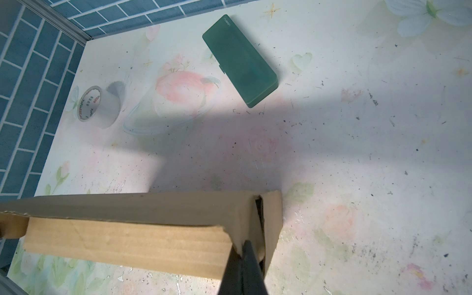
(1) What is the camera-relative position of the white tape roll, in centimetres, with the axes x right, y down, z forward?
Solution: (-34.1, -10.5, 40.2)
